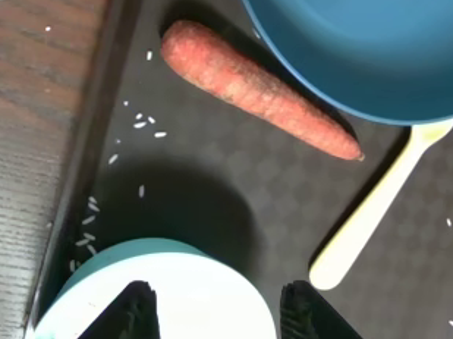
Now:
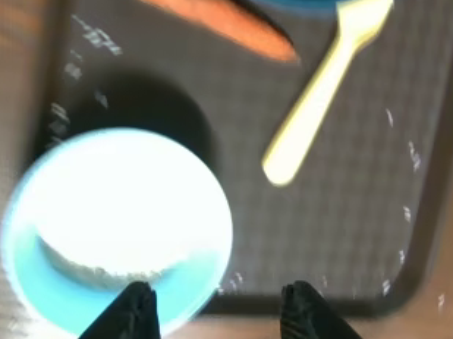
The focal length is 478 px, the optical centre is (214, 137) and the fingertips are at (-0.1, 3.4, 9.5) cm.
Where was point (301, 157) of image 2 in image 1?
[350, 263]
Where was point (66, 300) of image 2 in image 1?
out of view
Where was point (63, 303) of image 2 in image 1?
out of view
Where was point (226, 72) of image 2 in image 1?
[282, 167]
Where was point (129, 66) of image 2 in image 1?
[174, 156]
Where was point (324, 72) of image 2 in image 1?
[389, 175]
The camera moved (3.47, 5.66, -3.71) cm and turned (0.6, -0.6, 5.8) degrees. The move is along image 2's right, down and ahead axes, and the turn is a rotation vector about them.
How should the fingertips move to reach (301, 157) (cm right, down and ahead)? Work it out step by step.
Same point in image 1: (350, 263)
Lens distortion: small
With the camera's turn undone = (350, 263) rotated by (-0.6, 0.6, -5.8) degrees = (368, 254)
Disparity in y = 254 - 157 = 97 px
Pixels from centre = 254 - 137 = 117 px
Depth = (focal length × move down - pixels from centre × move ahead) / disparity = (478 × 5.66 - 117 × (-3.71)) / 97 = (2705.48 - (-434.07)) / 97 = 3139.55 / 97 = 32.4 cm
Right of the camera = (x - centre x) × depth / focal length = (301 - 214) × 32.4 / 478 = 5.9 cm
Down from the camera = (y - centre y) × depth / focal length = (157 - 137) × 32.4 / 478 = 1.4 cm
Offset = (right, down, depth) - fingertips = (5.9, 1.4, 32.4) - (-0.1, 3.4, 9.5) = (6.0, -2.0, 22.9) cm
Between the fingers? no
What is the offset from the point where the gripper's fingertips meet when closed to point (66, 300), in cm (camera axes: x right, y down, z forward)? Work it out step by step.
Same point in image 1: out of view, so can't triangulate
Depth by eye ≈ 27.8 cm
Right of the camera = (x - centre x) × depth / focal length = (66 - 214) × 27.8 / 478 = -8.6 cm
Down from the camera = (y - centre y) × depth / focal length = (300 - 137) × 27.8 / 478 = 9.5 cm
Offset = (right, down, depth) - fingertips = (-8.6, 9.5, 27.8) - (-0.1, 3.4, 9.5) = (-8.5, 6.1, 18.3) cm
Between the fingers? no
